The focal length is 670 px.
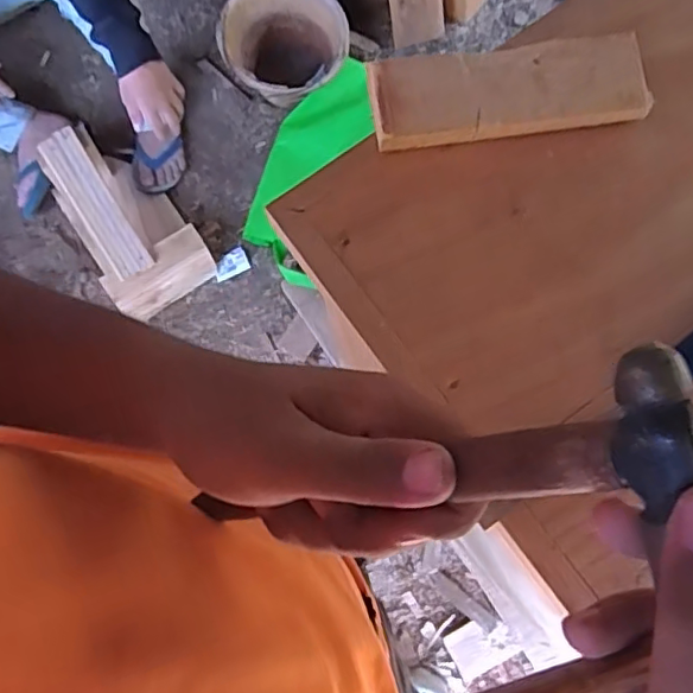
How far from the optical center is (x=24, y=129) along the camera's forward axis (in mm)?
1440

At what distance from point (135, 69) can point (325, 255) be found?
79.6 cm

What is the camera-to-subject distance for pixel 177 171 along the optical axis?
1482 mm

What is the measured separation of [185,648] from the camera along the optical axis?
10.31 inches

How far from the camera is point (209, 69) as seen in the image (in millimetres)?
1547

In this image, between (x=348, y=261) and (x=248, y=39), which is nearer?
(x=348, y=261)

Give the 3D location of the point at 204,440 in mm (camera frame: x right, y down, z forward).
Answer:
(-51, 34, 240)

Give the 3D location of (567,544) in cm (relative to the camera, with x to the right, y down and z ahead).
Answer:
(12.1, 10.8, 36.4)

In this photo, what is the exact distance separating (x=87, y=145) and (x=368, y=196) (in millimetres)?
1119

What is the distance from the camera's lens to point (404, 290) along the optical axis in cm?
40.6

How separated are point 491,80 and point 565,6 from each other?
8.7cm

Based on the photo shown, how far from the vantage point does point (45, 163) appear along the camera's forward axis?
1372mm

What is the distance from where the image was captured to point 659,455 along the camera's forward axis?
0.16 meters

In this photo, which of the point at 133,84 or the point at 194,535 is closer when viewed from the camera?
the point at 194,535

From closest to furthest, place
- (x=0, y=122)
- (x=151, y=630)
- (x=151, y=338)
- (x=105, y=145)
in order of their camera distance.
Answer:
(x=151, y=630) < (x=151, y=338) < (x=0, y=122) < (x=105, y=145)

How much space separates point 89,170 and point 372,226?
1118 millimetres

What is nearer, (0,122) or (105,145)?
(0,122)

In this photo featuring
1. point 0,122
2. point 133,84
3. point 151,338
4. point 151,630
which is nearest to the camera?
point 151,630

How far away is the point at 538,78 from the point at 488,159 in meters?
0.06

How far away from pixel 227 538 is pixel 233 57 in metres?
1.35

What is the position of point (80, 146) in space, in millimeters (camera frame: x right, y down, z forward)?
(-526, -395, 1337)

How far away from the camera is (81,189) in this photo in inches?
54.61

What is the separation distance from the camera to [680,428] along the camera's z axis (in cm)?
15.6
